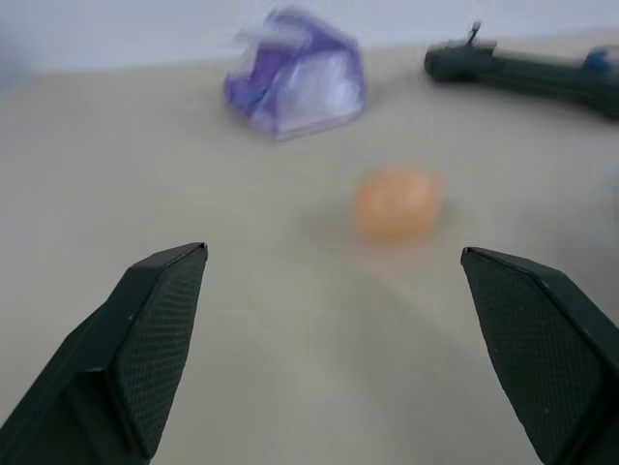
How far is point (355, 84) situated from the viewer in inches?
13.49

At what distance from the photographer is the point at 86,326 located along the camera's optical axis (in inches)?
2.43

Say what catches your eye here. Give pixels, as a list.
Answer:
- single loose egg (397,200)

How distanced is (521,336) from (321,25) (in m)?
0.36

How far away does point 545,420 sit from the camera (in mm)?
67

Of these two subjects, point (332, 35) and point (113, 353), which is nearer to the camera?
point (113, 353)

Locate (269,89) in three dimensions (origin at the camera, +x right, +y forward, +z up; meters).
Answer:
(-0.038, 0.359, 0.136)

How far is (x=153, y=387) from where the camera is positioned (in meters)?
0.07

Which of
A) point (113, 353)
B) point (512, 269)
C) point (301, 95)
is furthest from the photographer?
point (301, 95)

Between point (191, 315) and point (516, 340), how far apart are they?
7.0cm

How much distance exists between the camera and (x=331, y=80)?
332 mm

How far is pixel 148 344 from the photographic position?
6.5 cm

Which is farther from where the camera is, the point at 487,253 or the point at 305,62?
the point at 305,62

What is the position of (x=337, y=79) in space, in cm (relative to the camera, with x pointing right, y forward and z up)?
(2.4, 33.3, 13.5)

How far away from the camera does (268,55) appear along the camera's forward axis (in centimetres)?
37.4

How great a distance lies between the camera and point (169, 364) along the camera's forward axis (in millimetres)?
73

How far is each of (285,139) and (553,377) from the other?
307 mm
